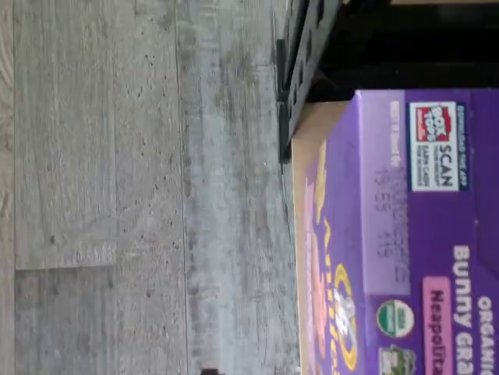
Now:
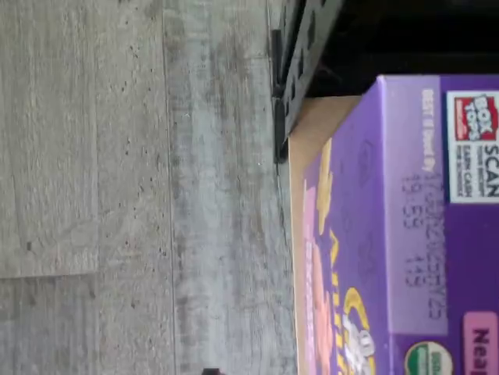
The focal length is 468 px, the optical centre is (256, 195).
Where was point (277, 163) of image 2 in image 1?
[282, 163]
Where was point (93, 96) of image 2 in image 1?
[111, 101]
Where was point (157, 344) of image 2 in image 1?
[170, 330]
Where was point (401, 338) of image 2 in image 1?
[373, 297]
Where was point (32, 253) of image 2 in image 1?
[55, 246]
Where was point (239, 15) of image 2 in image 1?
[247, 25]
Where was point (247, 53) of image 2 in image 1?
[254, 61]
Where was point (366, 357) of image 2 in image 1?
[349, 319]
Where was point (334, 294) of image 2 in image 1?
[327, 273]
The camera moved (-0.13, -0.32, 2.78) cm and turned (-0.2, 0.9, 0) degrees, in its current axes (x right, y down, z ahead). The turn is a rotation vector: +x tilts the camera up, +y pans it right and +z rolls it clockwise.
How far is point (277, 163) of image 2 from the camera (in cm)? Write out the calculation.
Same point in image 1: (282, 163)
Lens distortion: small
Corrected for the turn = (282, 163) rotated by (0.2, -0.9, 0) degrees = (275, 161)
Shift in x = 275 - 277 = -2 px, too small to triangulate
Depth by eye ≈ 38.0 cm
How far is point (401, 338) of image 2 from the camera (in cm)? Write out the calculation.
Same point in image 1: (373, 297)
Lens distortion: small
Corrected for the turn = (373, 297) rotated by (0.2, -0.9, 0) degrees = (365, 295)
Shift in y = 295 - 338 = -43 px
Pixels from centre = 295 - 195 = 100 px
Depth = (focal length × move down - pixels from centre × move ahead) / shift = (468 × (-0.32) - 100 × 2.78) / (-43) = (-149.76 - 278) / (-43) = -427.76 / (-43) = 9.9 cm
